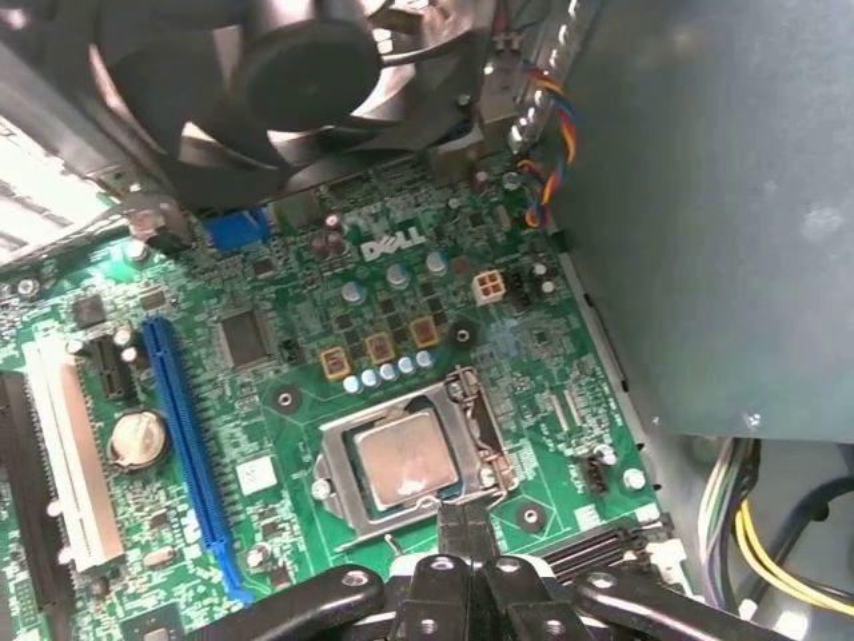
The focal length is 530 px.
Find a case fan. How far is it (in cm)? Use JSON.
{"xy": [307, 67], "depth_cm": 11.8}
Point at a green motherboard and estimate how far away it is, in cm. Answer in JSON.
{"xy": [307, 321], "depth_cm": 21.5}
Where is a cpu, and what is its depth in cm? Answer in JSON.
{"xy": [403, 458], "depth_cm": 20.0}
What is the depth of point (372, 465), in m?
0.20
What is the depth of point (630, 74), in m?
0.14
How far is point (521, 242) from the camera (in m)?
0.22
